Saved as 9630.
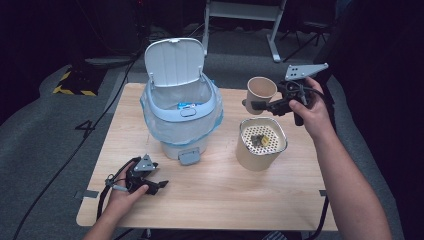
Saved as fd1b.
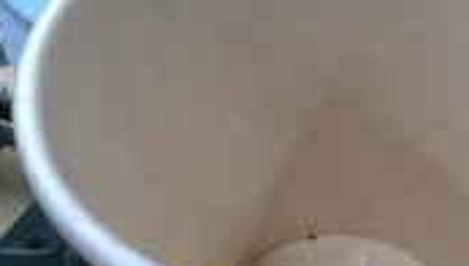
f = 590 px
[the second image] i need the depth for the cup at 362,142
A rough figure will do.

13 centimetres.

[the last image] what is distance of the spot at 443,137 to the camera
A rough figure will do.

11 centimetres.

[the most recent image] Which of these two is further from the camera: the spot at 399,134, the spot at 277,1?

The spot at 399,134.

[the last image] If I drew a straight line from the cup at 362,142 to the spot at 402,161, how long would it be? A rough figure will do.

1 centimetre.

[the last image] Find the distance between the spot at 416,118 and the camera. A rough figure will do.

11 centimetres.

